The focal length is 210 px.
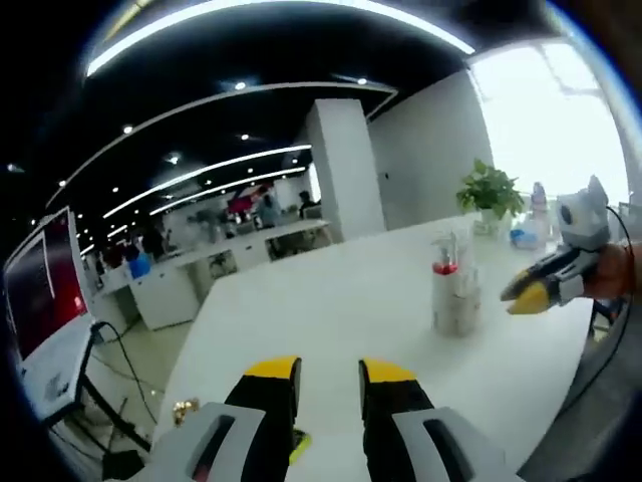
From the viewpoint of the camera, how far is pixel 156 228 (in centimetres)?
383.2

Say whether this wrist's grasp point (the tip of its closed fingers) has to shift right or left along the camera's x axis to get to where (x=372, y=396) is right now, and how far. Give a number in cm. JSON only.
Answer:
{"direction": "right", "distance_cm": 1.9}

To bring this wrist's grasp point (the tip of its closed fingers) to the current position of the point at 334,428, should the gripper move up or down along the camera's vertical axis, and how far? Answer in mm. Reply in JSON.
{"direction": "down", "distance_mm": 164}

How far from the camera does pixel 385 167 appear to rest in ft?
11.01

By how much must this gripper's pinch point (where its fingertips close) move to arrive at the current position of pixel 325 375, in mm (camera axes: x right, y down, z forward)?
(-7, 134, 191)

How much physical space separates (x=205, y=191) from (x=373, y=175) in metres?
3.94

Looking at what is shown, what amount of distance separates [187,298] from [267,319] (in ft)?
7.55

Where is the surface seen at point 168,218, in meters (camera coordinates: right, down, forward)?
(-4.013, -1.080, 4.016)

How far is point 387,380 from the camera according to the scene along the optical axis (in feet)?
0.27

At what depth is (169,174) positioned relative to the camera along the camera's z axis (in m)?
3.50

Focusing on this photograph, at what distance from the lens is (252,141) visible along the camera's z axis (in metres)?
3.73

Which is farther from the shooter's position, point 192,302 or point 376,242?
point 192,302

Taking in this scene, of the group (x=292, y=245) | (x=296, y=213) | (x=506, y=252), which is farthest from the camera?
(x=296, y=213)

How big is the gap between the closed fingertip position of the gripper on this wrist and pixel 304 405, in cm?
21.1

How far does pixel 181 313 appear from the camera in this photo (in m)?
2.14

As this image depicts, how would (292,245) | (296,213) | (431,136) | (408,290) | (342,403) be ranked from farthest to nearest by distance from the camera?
(296,213)
(292,245)
(431,136)
(408,290)
(342,403)

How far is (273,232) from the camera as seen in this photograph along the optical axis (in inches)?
106.02

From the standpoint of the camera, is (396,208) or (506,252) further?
(396,208)

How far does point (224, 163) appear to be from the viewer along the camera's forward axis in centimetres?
396.0

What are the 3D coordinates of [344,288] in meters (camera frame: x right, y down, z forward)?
(0.039, 0.078, 0.624)

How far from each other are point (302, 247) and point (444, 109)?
2978mm

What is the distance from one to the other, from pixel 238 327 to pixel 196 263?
2858mm

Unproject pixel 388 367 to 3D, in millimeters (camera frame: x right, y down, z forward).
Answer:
(29, 52, 95)

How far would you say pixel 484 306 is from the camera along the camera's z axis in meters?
0.37

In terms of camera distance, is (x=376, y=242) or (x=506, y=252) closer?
(x=506, y=252)

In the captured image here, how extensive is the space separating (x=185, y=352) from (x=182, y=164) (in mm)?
4868

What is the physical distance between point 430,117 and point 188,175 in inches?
189.72
